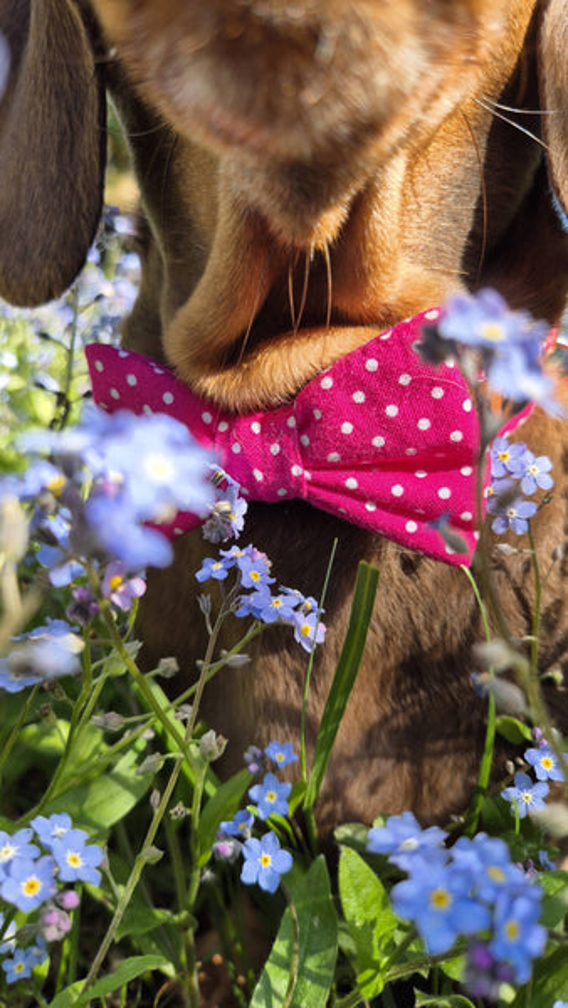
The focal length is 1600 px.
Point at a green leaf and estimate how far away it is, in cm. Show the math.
Position in the image: (343, 677)
Opposite edges: (308, 807), (372, 567)
Span in pixels = sqrt((372 - 308)^2 + (807 - 567)^2) = 248 px
Physical span: about 4.7 cm
Depth = focal length * physical span / span in pixels = 1600 * 4.7 / 248 = 30.3 cm
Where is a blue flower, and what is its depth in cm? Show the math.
Position in the image: (439, 904)
Opposite edges: (410, 877), (474, 933)
Span in pixels = sqrt((474 - 410)^2 + (933 - 877)^2) = 85 px
Physical span: about 1.0 cm
Depth = focal length * physical span / span in pixels = 1600 * 1.0 / 85 = 18.8 cm
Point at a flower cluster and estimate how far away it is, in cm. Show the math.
Position in the image: (466, 899)
Opposite edges: (387, 820), (530, 973)
Span in pixels = sqrt((530 - 387)^2 + (973 - 820)^2) = 209 px
Physical span: about 2.5 cm
Depth = focal length * physical span / span in pixels = 1600 * 2.5 / 209 = 19.1 cm
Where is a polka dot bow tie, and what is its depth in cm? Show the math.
Position in the image: (336, 439)
Opposite edges: (94, 388), (474, 469)
Span in pixels = sqrt((474 - 94)^2 + (469 - 388)^2) = 389 px
Physical span: about 8.3 cm
Depth = focal length * physical span / span in pixels = 1600 * 8.3 / 389 = 34.1 cm
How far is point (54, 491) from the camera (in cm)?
22.2
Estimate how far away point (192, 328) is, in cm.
37.5
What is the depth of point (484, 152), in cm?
37.0
